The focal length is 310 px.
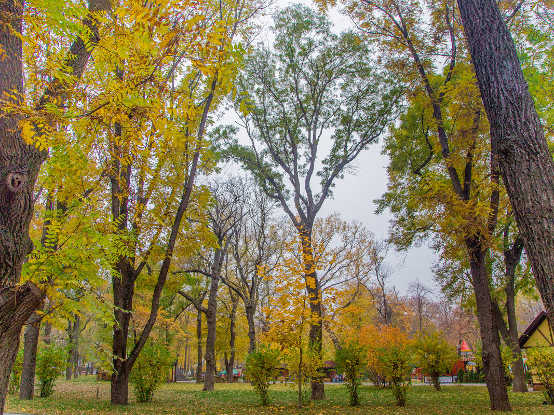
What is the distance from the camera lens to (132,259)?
7.83 metres

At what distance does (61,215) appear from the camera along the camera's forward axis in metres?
3.91

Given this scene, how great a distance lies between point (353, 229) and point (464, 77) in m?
15.7

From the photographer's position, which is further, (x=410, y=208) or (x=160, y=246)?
(x=410, y=208)

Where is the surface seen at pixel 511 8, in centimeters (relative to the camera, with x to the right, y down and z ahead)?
(591, -502, 799)

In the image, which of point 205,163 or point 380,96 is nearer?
point 205,163

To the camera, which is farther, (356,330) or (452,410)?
(356,330)

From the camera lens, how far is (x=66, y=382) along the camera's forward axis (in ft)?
73.2

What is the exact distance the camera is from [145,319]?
20.0 metres

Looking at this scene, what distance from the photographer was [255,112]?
1343 centimetres

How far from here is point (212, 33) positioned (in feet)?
7.48

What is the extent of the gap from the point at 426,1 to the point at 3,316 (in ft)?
39.8

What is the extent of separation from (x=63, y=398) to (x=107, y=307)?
10.3 m

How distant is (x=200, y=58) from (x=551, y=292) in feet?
11.0

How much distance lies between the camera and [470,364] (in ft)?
93.4

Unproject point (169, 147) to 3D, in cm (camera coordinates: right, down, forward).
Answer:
(-242, -136, 704)

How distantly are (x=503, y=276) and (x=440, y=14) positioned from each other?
12.1 metres

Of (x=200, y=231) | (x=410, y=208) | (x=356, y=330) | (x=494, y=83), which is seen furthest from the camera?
(x=356, y=330)

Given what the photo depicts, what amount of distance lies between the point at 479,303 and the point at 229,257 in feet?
59.0

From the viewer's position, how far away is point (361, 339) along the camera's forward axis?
18320 mm

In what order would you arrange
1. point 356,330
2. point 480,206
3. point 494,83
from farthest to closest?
point 356,330 → point 480,206 → point 494,83

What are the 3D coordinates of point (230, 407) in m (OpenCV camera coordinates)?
(-1.20, 5.22, 8.17)

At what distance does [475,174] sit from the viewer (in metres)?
9.51
